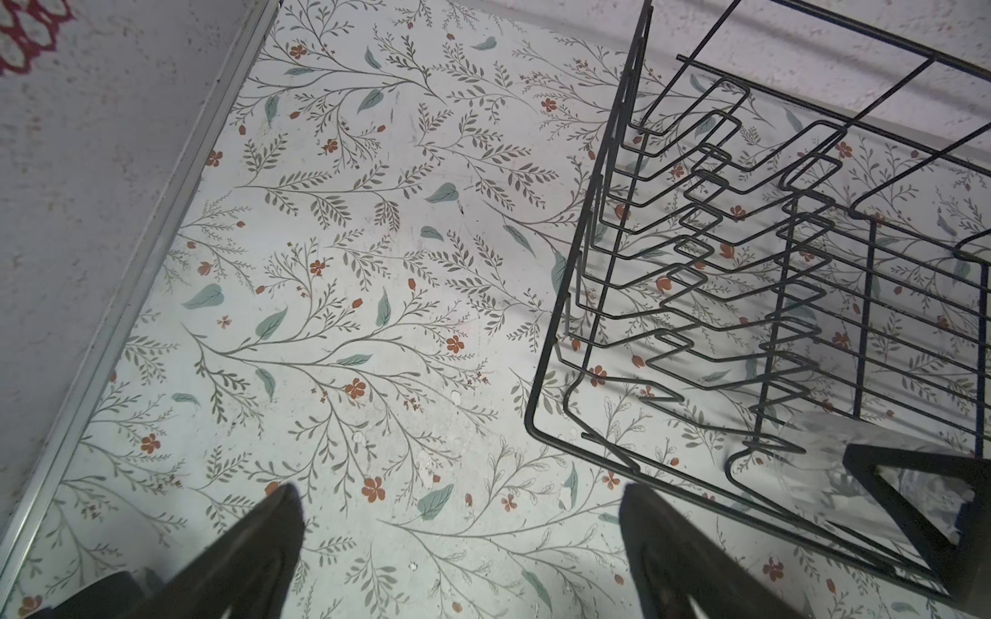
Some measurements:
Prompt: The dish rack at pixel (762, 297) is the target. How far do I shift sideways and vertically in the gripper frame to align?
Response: 28.4 centimetres to the right, 5.2 centimetres down

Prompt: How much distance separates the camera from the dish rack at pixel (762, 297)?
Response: approximately 32.7 centimetres

